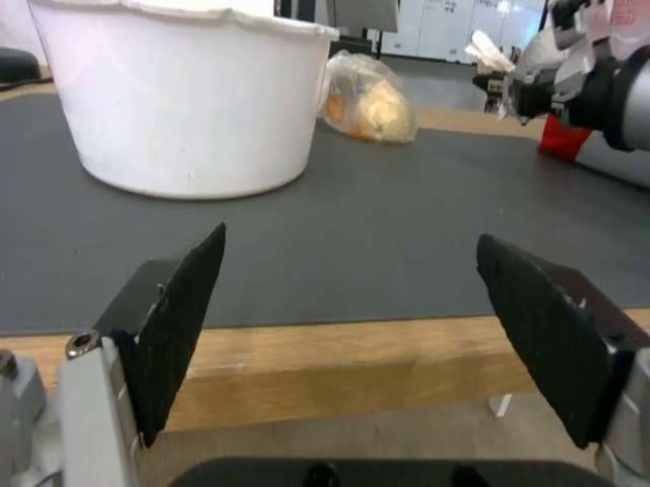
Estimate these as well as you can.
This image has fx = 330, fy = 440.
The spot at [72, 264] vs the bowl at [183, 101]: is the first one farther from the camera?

no

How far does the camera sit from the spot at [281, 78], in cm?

about 22.4 cm

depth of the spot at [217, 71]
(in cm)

about 19.9 cm

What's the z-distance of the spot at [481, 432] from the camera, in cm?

about 113.1 cm

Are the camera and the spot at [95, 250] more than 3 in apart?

yes

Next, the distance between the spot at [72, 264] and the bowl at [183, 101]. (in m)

about 0.091 m

